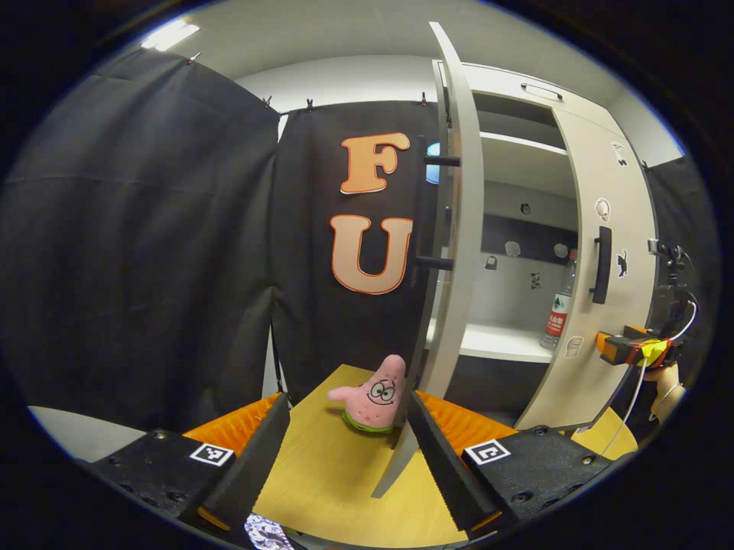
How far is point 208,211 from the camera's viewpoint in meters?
0.621

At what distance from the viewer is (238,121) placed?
0.649m

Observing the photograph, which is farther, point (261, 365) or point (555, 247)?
point (261, 365)

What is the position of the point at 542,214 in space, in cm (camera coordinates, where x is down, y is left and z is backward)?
(-20.4, -52.3, -56.7)

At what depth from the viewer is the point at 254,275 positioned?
824 millimetres

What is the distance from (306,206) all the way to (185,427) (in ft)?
3.452

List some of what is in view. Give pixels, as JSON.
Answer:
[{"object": "bottle", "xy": [558, 309]}]

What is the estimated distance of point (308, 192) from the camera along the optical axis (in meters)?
0.916

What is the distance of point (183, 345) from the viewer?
21.42 inches

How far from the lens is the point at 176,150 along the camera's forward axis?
46.1 cm

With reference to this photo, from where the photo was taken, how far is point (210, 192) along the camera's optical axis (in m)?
0.618

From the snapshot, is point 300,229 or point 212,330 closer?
point 212,330

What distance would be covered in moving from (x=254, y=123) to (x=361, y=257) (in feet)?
2.513

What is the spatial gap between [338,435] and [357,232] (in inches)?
28.43

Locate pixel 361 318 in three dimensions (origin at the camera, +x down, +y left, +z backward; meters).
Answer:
(0.180, 0.019, -0.870)

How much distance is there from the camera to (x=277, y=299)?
2.965 feet

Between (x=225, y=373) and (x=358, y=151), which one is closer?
(x=225, y=373)

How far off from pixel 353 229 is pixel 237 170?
494 mm
